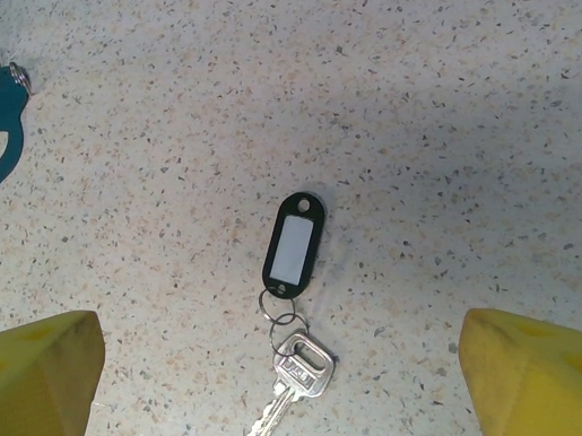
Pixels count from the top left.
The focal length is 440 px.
How far would the fingers have to move in a straight line to touch the keys at pixel (294,243)? A rough figure will do.
=> ~11 cm
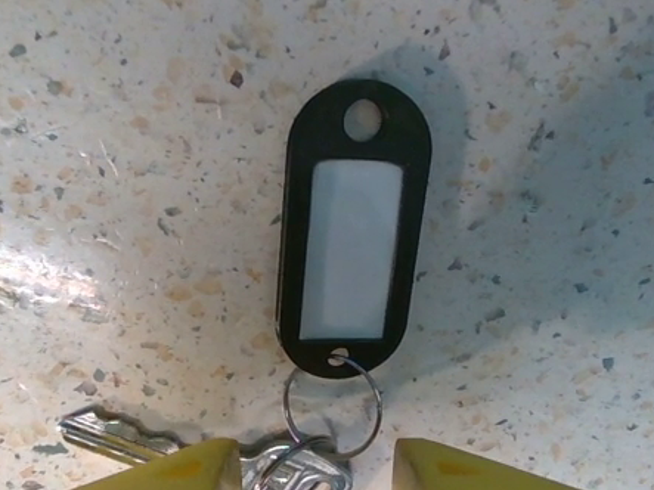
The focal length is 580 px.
How far would the fingers have to move in a straight line to touch the black oval tag? A rough figure will do.
=> ~4 cm
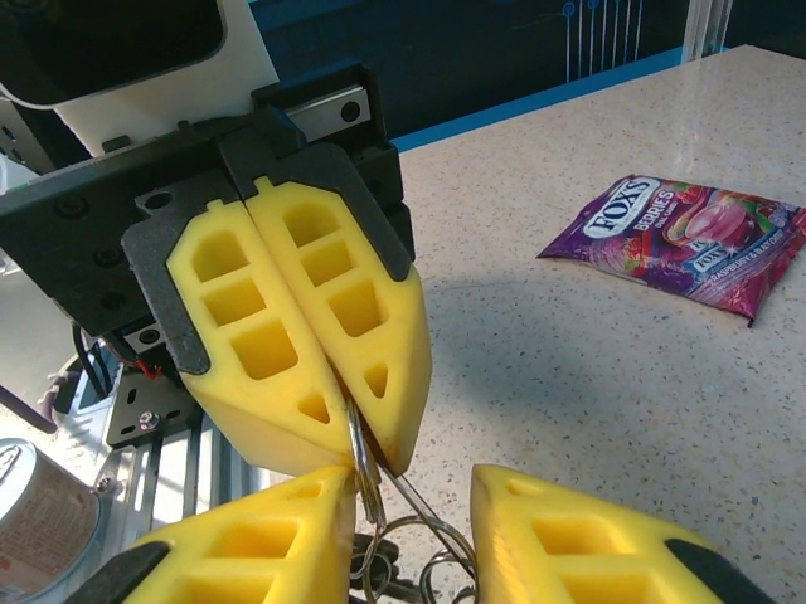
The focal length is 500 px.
How far would the fingers have to move in a straight line to touch the purple candy bag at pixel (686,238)? A rough figure will do.
=> ~35 cm
